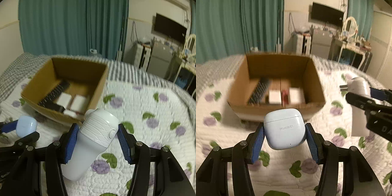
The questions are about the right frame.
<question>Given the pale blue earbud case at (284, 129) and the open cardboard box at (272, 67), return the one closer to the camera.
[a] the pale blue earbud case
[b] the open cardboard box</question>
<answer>[a]</answer>
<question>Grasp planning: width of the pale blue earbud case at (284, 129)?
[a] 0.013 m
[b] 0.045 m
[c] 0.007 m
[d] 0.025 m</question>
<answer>[b]</answer>
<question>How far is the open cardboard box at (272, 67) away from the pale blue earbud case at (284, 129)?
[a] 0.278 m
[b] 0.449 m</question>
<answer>[a]</answer>
